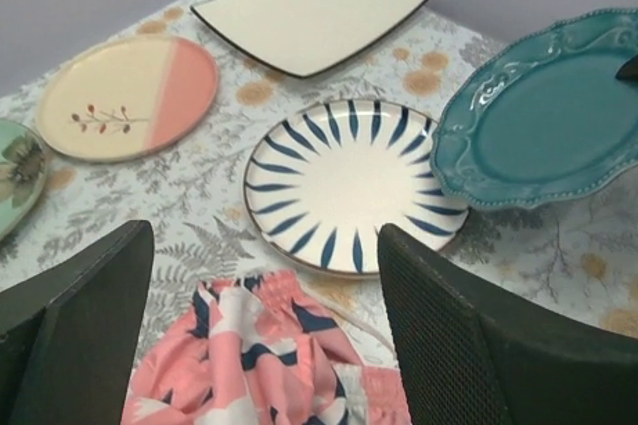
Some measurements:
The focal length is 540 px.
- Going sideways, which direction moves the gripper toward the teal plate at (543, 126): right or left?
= right
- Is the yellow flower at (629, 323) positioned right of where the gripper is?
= yes
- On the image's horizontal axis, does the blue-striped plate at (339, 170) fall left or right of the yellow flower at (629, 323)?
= left
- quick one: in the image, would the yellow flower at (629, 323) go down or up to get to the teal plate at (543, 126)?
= up
